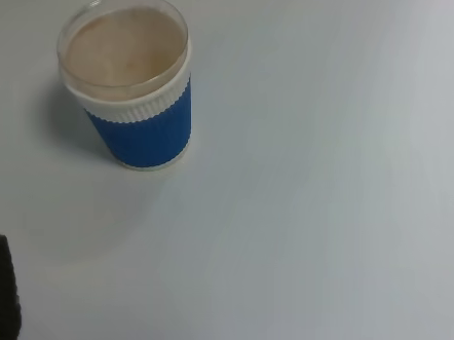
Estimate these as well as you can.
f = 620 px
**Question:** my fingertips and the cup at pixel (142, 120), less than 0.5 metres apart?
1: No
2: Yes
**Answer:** 2

